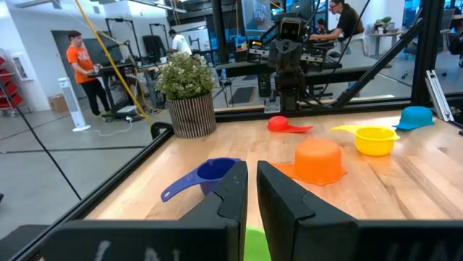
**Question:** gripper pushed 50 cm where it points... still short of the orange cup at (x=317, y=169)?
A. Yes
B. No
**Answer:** B. No

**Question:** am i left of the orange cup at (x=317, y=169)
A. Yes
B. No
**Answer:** A. Yes

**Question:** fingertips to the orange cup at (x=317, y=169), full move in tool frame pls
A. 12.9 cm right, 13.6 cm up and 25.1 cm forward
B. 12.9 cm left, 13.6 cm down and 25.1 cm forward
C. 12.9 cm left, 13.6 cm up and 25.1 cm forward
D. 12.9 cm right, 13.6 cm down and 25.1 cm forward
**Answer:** D. 12.9 cm right, 13.6 cm down and 25.1 cm forward

